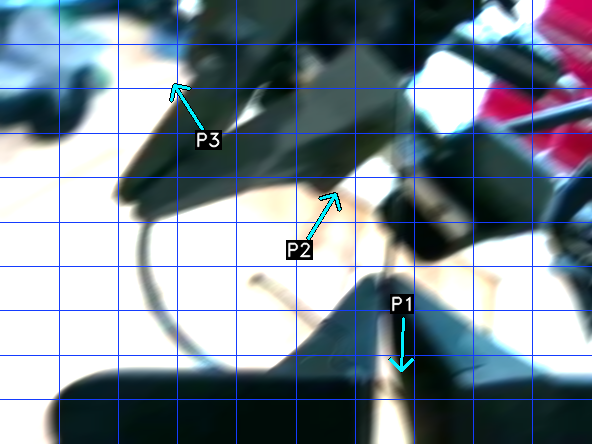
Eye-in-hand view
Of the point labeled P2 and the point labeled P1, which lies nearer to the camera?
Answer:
point labeled P1
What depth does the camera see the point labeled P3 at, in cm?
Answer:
52.7
